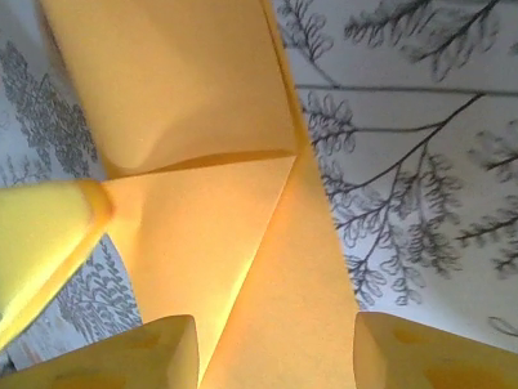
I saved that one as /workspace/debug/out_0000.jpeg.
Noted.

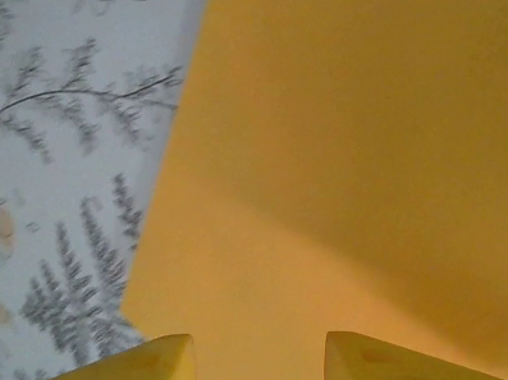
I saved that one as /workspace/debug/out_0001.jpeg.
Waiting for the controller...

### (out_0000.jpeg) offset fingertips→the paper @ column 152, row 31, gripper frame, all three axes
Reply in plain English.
The displacement from the fingertips to the paper @ column 152, row 31 in the end-effector frame is 31 mm to the left, 44 mm up and 61 mm forward.

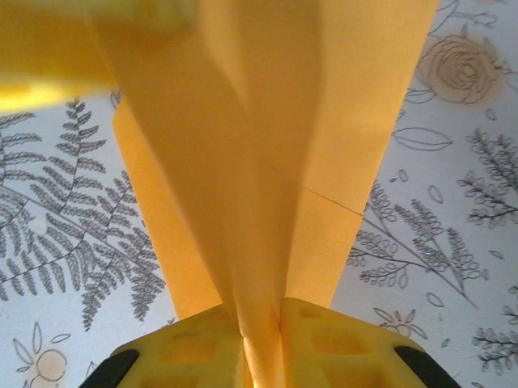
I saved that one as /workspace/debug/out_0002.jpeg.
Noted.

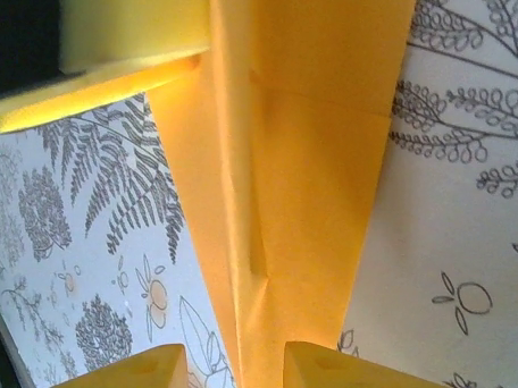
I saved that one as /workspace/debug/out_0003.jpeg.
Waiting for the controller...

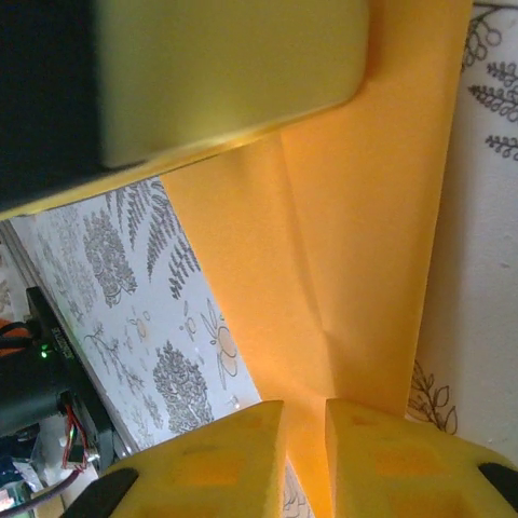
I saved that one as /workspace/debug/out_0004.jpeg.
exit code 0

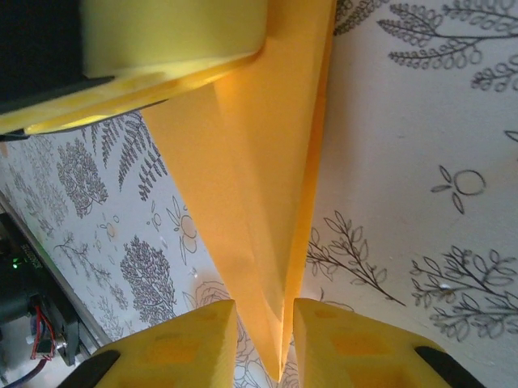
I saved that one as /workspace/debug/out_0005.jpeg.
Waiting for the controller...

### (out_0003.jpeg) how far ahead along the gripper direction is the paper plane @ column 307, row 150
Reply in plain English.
Along the gripper's pointing direction, the paper plane @ column 307, row 150 lies ahead of the fingertips by 25 mm.

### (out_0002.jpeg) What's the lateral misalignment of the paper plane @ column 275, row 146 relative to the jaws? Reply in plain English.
Laterally, the paper plane @ column 275, row 146 lies away from the gripper tips by 4 mm to the right.

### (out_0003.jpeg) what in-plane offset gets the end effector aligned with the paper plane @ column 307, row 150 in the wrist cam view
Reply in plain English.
For a straight-on approach to the paper plane @ column 307, row 150, shift the end effector 16 mm to the right and 39 mm up.

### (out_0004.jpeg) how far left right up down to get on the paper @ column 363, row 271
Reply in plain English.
The sideways and vertical offset from the gripper's axis to the paper @ column 363, row 271 is 11 mm to the right and 36 mm up.

